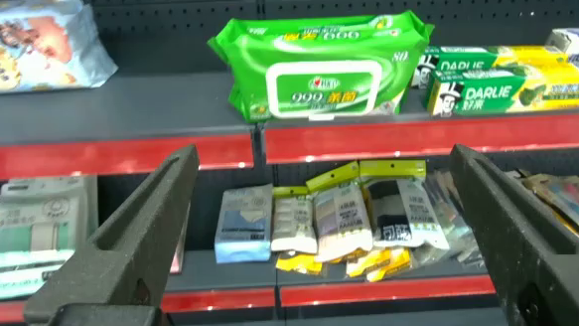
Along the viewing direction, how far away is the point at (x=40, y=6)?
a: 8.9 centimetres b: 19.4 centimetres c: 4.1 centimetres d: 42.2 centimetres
d
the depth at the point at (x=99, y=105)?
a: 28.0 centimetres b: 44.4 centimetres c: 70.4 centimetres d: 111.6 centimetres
b
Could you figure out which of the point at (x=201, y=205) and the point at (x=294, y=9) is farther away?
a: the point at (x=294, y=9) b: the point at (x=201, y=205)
b
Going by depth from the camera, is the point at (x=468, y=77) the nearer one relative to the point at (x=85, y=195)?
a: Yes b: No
a
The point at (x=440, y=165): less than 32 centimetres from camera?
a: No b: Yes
a
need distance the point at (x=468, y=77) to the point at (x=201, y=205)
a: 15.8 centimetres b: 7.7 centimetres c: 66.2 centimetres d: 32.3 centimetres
c
